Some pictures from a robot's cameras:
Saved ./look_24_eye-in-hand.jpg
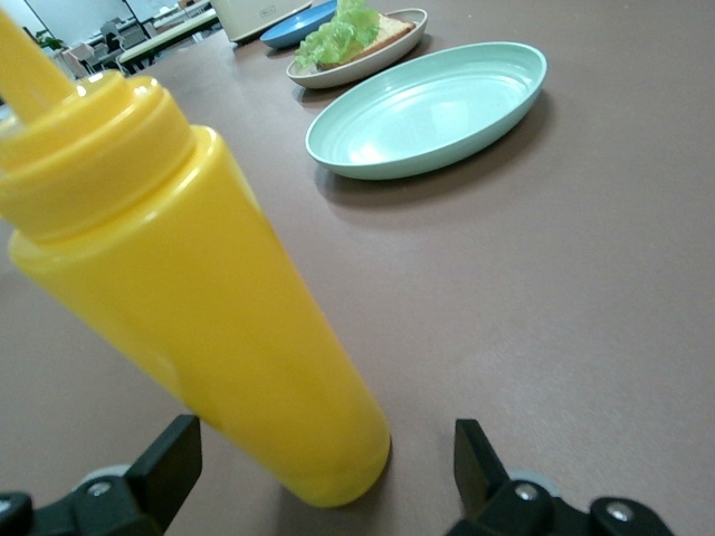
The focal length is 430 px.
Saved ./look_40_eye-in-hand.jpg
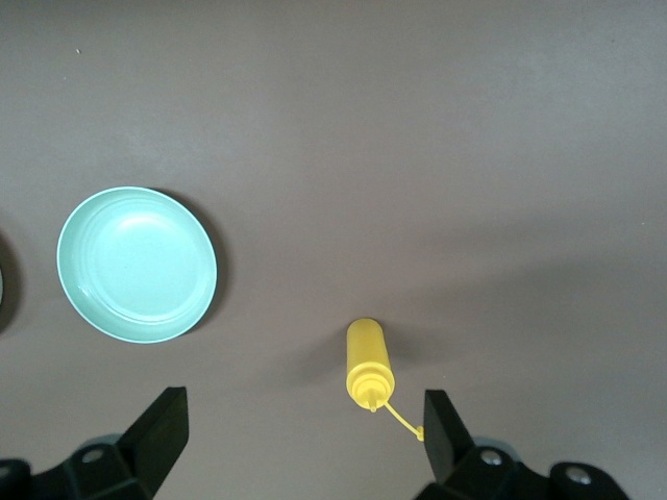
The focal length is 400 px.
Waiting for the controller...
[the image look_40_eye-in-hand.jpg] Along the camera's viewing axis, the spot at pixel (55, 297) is 53 centimeters out.
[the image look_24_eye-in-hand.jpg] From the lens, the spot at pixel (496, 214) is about 25 centimeters away.
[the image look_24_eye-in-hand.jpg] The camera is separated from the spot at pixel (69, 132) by 7 centimeters.
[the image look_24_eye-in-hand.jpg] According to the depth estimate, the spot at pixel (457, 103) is 37 centimeters from the camera.
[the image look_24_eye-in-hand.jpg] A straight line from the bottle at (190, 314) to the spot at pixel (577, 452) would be 13 centimeters long.
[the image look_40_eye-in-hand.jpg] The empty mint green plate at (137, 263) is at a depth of 51 centimeters.
